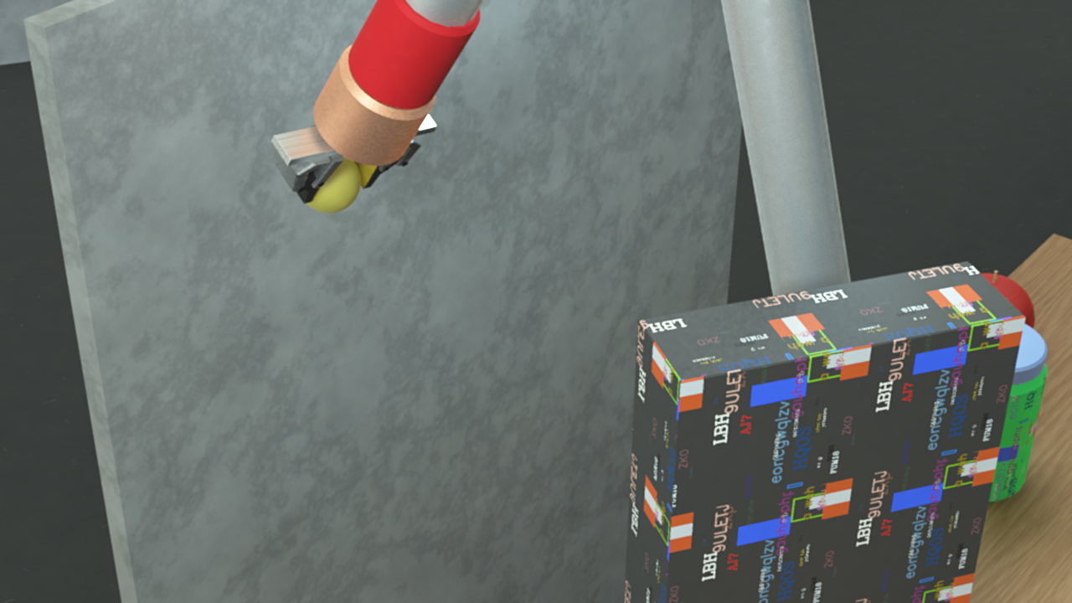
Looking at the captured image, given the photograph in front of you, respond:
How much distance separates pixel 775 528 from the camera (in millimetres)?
920

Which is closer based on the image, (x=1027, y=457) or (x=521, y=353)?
(x=1027, y=457)

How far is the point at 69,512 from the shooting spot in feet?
8.085

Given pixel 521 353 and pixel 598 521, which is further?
pixel 598 521

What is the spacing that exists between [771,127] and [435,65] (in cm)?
19.2

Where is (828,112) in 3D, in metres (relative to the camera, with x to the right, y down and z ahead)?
(0.619, -0.400, 3.578)

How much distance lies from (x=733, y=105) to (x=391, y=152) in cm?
80.0

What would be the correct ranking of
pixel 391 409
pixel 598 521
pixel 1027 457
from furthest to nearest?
pixel 598 521 → pixel 391 409 → pixel 1027 457

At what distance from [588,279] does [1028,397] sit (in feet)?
1.747

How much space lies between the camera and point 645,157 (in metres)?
1.631

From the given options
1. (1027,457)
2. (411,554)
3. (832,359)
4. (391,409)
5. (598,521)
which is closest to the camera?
(832,359)

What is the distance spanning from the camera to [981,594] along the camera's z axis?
1164 millimetres

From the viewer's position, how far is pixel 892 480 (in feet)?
3.049

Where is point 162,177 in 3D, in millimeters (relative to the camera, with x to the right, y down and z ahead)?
(-249, -83, 1130)

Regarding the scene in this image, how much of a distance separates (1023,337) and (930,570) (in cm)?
29.4

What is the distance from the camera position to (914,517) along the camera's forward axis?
3.121 ft

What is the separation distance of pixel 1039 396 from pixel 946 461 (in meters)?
0.301

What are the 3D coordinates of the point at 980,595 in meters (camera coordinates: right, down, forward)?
(0.306, 0.202, 1.163)

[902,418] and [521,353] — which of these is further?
[521,353]

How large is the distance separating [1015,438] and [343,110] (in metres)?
0.551

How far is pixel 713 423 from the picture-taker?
864mm

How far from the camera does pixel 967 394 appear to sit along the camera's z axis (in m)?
0.912

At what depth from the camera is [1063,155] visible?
3425 mm
